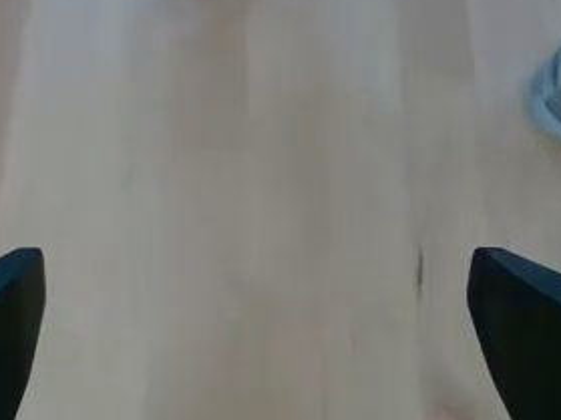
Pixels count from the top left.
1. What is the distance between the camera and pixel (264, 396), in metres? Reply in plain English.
The distance from the camera to pixel (264, 396) is 0.343 m.
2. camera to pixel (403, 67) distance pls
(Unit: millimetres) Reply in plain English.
From the viewpoint of this photo, pixel (403, 67) is 409 mm away.
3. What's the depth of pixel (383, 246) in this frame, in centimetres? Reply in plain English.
The depth of pixel (383, 246) is 37.5 cm.
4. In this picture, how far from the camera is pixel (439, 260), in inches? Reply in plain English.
Looking through the camera, pixel (439, 260) is about 14.9 in away.
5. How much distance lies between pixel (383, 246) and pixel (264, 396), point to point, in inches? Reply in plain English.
Straight-line distance, pixel (383, 246) to pixel (264, 396): 4.1 in.
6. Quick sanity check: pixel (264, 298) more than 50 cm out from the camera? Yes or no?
no
